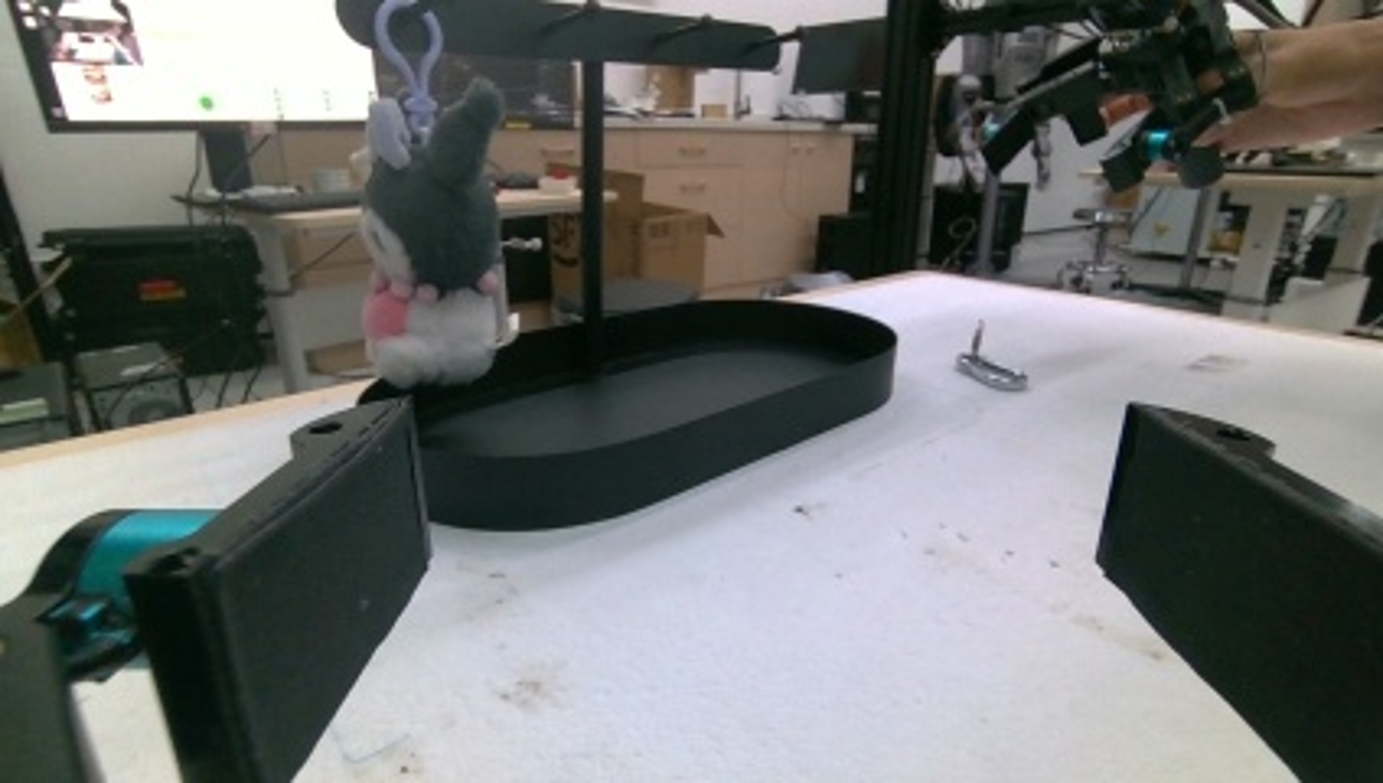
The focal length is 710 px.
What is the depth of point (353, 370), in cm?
250.9
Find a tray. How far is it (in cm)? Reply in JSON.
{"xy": [618, 412], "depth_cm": 36.8}
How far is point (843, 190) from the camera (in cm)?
356.3
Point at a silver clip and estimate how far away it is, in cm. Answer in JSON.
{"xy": [1006, 380], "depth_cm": 40.6}
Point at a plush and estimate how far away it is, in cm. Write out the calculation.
Pixel: (428, 216)
Opposite edges: (432, 128), (432, 383)
Span in the image = 383 - 128 = 255 px
Actual span: about 10.6 cm
Distance from the camera = focal length * actual span / span in the image = 710 * 10.6 / 255 = 29.5 cm
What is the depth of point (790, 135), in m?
3.275
